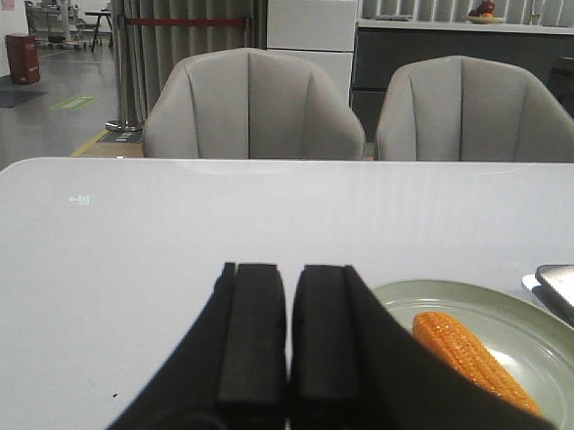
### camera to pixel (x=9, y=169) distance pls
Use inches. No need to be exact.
31

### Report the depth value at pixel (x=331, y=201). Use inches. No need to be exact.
28

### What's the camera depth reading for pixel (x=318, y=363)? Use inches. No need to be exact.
3

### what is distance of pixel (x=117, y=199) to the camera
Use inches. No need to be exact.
27

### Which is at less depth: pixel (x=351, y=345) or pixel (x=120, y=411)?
pixel (x=351, y=345)

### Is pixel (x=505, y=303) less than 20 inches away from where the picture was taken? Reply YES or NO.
YES

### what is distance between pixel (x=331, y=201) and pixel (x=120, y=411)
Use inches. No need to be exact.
17

